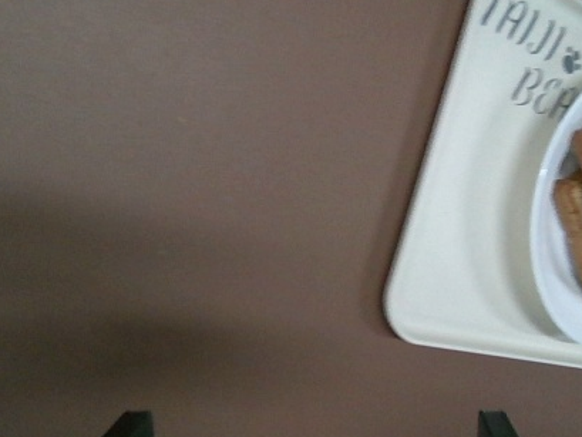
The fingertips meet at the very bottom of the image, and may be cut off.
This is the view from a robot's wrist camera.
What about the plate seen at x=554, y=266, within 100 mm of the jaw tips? No
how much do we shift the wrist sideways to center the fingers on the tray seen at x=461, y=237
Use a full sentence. The arm's lateral step to align the jaws with the tray seen at x=461, y=237 is 9 cm to the right.
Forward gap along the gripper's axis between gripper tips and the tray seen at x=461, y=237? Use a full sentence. In the gripper's forward direction, the gap from the tips to the tray seen at x=461, y=237 measures 22 cm.
